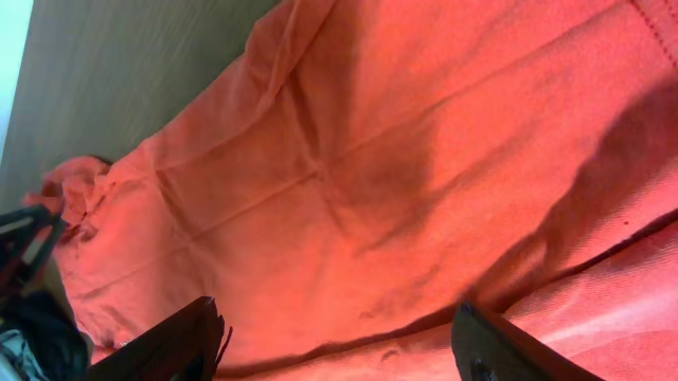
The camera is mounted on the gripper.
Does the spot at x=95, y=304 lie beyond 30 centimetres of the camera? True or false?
true

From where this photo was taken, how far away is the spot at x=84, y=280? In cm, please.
48.6

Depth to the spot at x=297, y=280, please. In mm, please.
243

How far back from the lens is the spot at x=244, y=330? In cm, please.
28.8

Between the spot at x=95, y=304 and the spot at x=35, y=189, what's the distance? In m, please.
0.222

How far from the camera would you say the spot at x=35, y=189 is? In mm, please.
540

